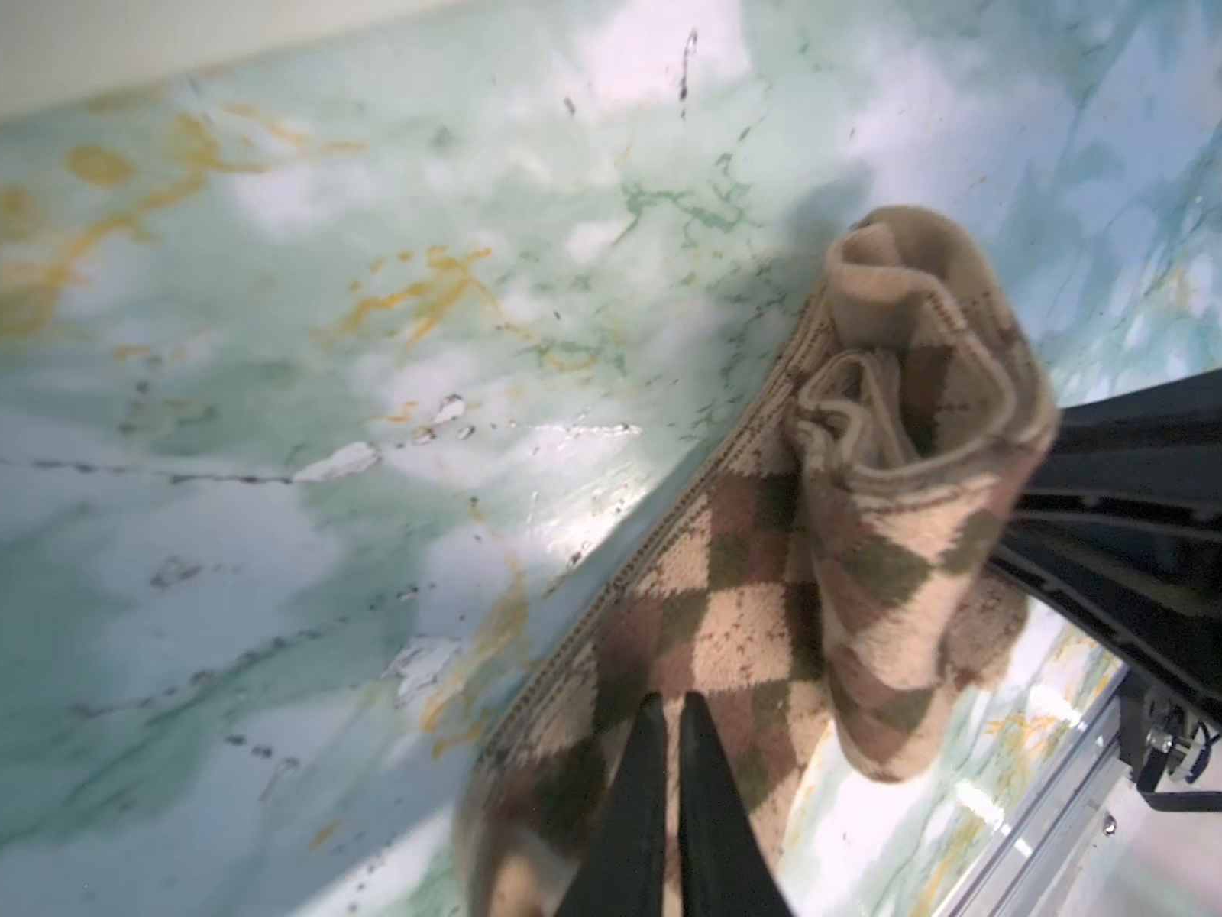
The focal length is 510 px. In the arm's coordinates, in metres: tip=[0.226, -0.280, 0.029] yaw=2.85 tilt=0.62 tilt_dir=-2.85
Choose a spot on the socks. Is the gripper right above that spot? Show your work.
Socks: pixel (738, 604)
Going straight down, the gripper lands at: (631, 682)
Offset right in the picture ≈ 0.027 m
Offset up in the picture ≈ 0.009 m
Picture right, in the arm's axes = (cos(yaw), sin(yaw)) = (cos(2.85), sin(2.85)) = (-0.958, 0.287)
Picture up, in the arm's axes = (-sin(yaw), cos(yaw)) = (-0.287, -0.958)
Move = offset right × picture right + offset up × picture up = 0.027 × (-0.958, 0.287) + 0.009 × (-0.287, -0.958) = (-0.028, -0.001) m
Target = tip + move = (0.226, -0.280) + (-0.028, -0.001) = (0.198, -0.281) m
Distance to move = √((-0.028)² + (-0.001)²) = 0.028 m
Lined up (within 0.02 m)? 0.028 ≥ 0.02, so no
